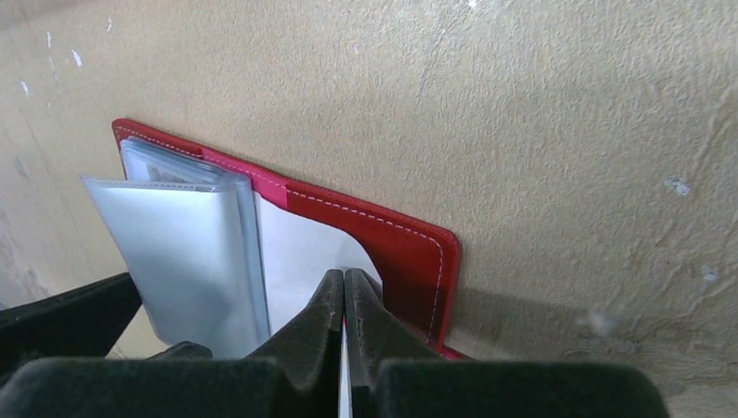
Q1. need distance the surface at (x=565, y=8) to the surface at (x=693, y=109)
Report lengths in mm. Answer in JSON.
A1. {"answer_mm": 29}

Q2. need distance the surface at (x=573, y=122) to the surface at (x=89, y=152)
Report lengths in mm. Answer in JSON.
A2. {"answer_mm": 227}

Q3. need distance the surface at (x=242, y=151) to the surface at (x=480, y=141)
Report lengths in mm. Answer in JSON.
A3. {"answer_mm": 86}

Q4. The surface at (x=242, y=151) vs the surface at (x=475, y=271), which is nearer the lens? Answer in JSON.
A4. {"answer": "surface at (x=475, y=271)"}

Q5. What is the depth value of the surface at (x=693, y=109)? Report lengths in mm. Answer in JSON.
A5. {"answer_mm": 85}

